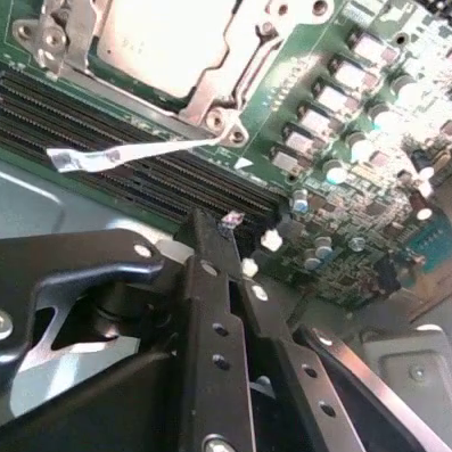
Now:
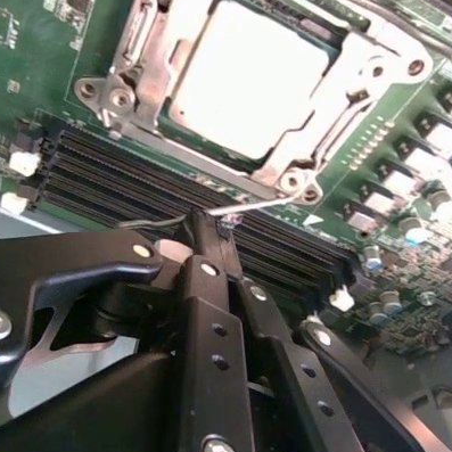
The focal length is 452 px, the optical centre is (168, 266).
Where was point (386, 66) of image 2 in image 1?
[290, 5]
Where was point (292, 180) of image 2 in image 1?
[217, 120]
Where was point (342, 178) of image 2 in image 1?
[265, 120]
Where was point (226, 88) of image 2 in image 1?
[146, 26]
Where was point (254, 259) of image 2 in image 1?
[190, 201]
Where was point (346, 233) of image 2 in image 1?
[275, 177]
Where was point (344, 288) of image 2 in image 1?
[273, 229]
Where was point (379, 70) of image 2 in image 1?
[285, 8]
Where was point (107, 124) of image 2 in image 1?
[43, 65]
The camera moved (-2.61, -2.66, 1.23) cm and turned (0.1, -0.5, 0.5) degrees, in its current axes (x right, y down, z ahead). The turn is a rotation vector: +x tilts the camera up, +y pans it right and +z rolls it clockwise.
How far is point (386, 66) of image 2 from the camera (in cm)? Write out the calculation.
Match in image 1: (290, 5)
Lens distortion: small
Without the rotation = (290, 5) rotated by (-0.1, 0.5, -0.5) degrees = (292, 4)
Shift in x = 292 - 386 = -94 px
Pixels from centre = 292 - 168 = 124 px
Depth = (focal length * move right - pixels from centre * move ahead) / shift = (452 * (-2.61) - 124 * 1.23) / (-94) = (-1179.72 - 152.52) / (-94) = -1332.24 / (-94) = 14.2 cm
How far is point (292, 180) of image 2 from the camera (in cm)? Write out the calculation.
Match in image 1: (217, 120)
Lens distortion: small
Without the rotation = (217, 120) rotated by (-0.1, 0.5, -0.5) degrees = (220, 120)
Shift in x = 220 - 292 = -72 px
Pixels from centre = 220 - 168 = 52 px
Depth = (focal length * move right - pixels from centre * move ahead) / shift = (452 * (-2.61) - 52 * 1.23) / (-72) = (-1179.72 - 63.96) / (-72) = -1243.68 / (-72) = 17.3 cm
